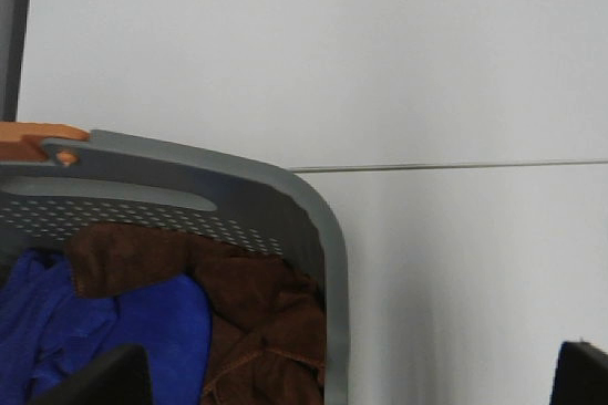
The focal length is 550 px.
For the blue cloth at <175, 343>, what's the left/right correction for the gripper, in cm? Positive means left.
+10.7
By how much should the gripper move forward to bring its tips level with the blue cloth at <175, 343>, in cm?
19.7
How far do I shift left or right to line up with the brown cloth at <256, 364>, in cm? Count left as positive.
+6.0
